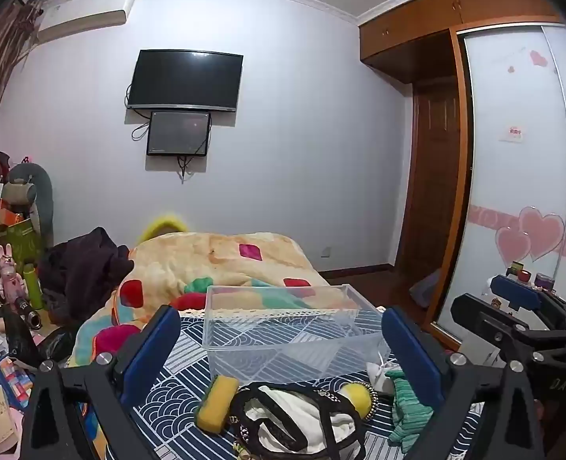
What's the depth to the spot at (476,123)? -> 3ft.
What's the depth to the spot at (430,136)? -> 6ft.
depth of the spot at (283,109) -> 5ft.
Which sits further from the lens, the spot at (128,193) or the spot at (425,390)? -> The spot at (128,193).
